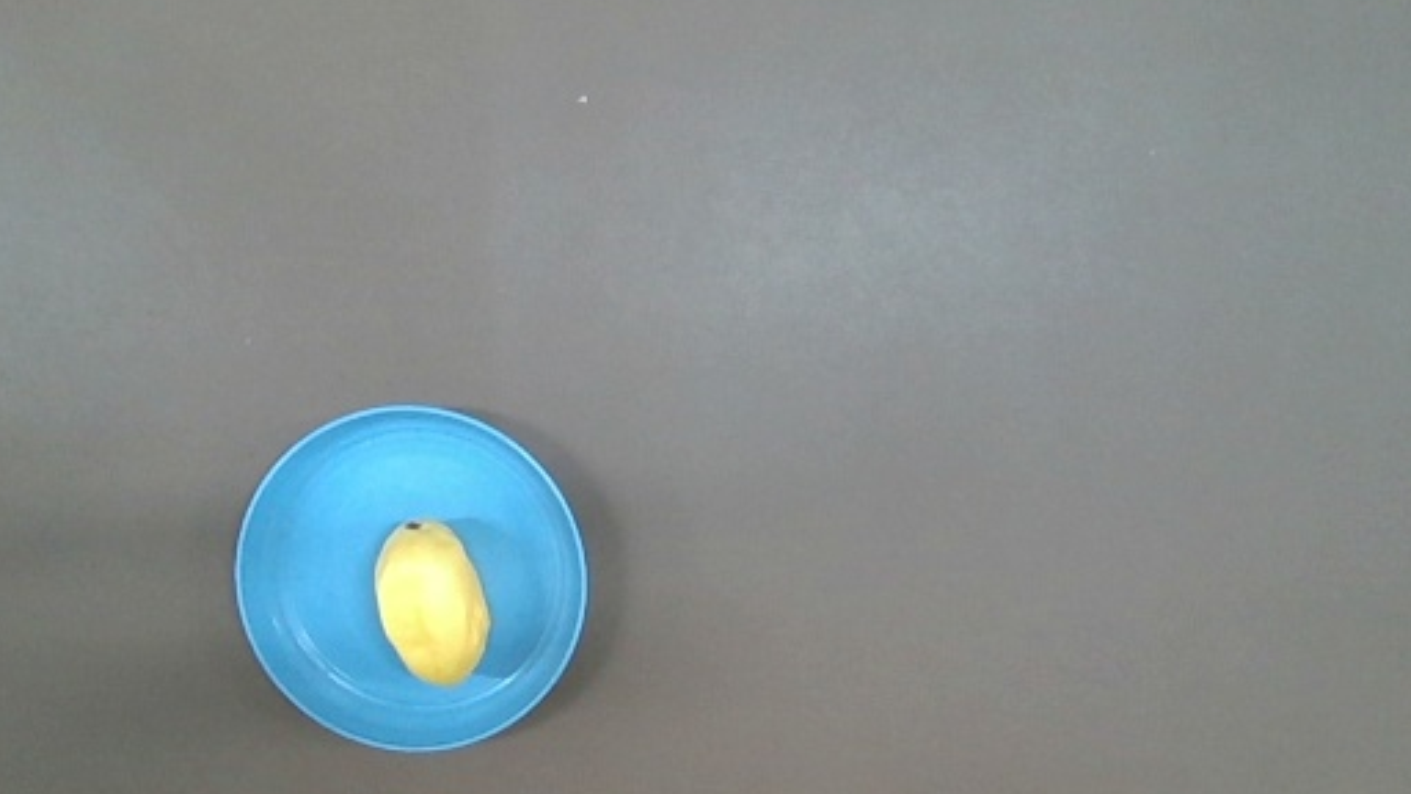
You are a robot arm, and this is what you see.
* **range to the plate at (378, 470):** 60.1 centimetres
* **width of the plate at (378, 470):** 19.6 centimetres
